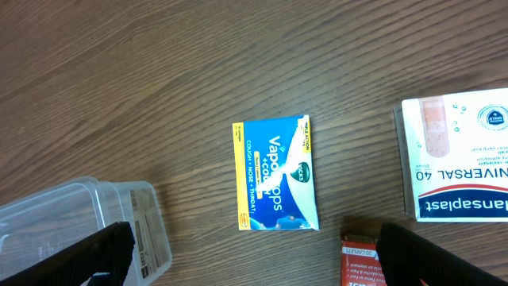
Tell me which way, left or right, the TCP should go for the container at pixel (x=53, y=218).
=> left
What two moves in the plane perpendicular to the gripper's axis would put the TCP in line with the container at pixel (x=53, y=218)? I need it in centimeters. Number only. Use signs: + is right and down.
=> [-28.7, 18.2]
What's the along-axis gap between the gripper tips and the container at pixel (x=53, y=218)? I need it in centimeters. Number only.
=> 21.5
